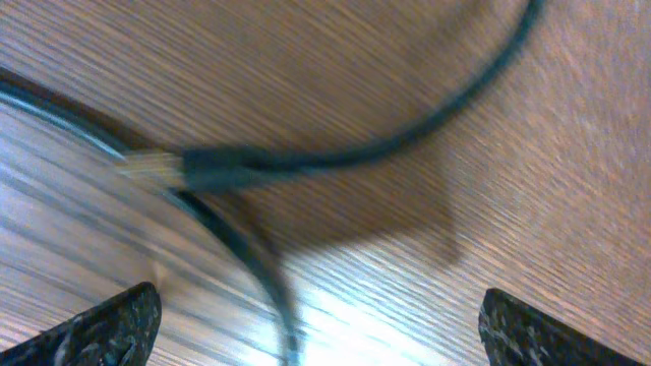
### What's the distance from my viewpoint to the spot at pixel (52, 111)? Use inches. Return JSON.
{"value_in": 3.5}

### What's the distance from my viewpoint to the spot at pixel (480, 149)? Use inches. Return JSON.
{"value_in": 4.3}

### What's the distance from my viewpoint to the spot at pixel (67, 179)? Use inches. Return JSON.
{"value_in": 3.6}

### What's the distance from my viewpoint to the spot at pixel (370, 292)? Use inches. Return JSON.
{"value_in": 4.3}

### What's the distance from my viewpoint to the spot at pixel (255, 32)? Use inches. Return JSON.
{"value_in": 3.7}

